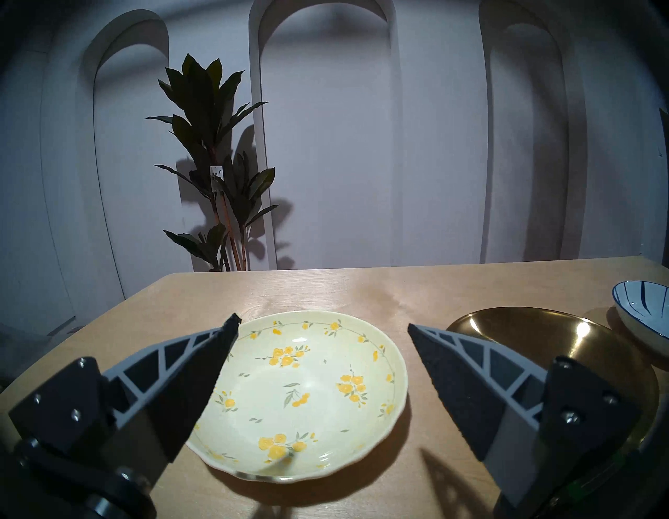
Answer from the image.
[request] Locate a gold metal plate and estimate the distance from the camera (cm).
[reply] [525, 332], 25.4 cm
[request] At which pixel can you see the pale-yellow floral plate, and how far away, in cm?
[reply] [299, 391], 20.8 cm
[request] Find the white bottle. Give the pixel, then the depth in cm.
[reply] No white bottle in view
